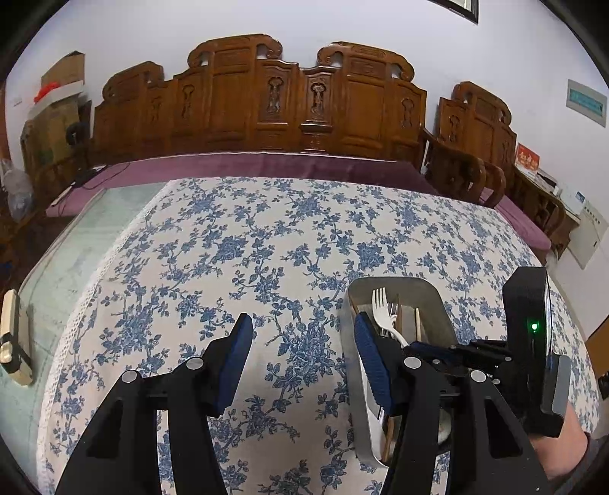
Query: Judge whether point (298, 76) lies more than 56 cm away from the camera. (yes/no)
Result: Yes
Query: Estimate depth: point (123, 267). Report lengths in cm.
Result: 31
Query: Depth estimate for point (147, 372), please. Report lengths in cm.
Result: 20
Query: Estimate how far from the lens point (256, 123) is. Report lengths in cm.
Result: 103
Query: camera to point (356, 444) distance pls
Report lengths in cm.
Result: 17
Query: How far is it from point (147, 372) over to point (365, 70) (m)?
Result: 1.39
